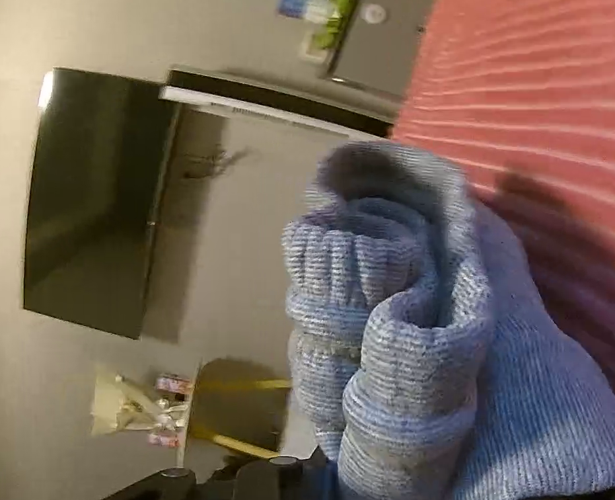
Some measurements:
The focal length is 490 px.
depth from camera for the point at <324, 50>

1.53 m

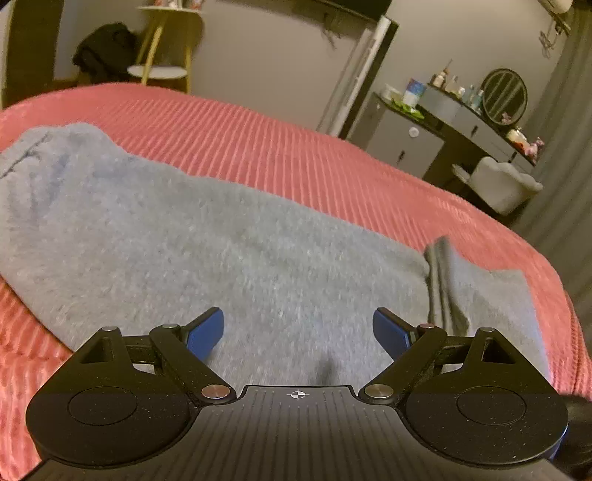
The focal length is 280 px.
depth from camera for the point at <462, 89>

1.33 m

